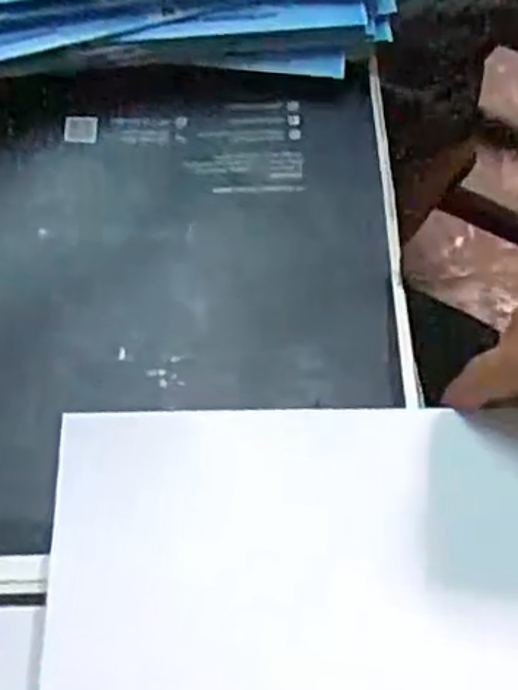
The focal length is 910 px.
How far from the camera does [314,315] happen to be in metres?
0.43

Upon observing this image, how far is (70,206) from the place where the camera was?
451mm

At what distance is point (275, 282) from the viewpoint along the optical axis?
44.0 centimetres

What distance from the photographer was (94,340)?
1.373ft

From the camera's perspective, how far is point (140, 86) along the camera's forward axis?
471 mm

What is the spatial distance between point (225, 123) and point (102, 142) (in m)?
0.06

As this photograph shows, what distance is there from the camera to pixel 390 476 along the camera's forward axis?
1.318 feet

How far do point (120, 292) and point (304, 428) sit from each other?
10.9cm

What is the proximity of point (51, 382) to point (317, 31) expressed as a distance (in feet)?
0.73

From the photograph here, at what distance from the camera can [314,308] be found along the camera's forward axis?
0.43m

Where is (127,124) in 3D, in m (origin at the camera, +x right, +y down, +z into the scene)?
(-0.068, -0.115, 0.475)

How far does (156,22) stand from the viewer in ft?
1.49

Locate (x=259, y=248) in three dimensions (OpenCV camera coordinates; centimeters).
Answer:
(0.0, -4.8, 44.6)

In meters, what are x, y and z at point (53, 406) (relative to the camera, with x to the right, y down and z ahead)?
(-0.089, 0.026, 0.402)

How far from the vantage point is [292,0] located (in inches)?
18.06

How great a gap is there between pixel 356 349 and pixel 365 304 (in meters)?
0.02
